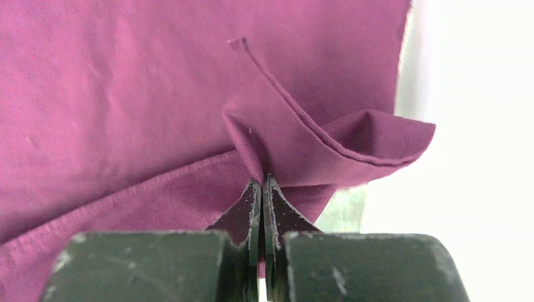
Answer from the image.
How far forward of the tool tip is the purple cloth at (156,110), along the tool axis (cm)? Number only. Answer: 6.8
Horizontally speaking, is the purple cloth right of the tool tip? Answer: no
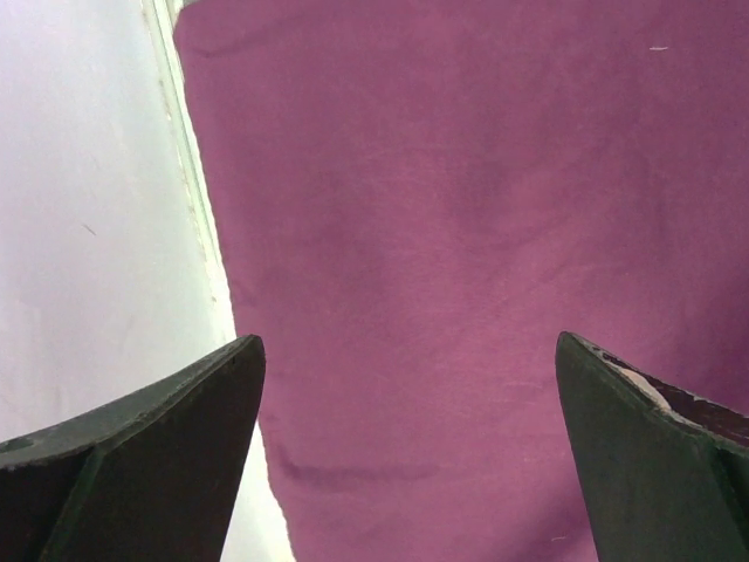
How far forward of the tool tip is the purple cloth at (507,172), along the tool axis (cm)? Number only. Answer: 13.5
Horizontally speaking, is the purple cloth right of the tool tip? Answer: yes
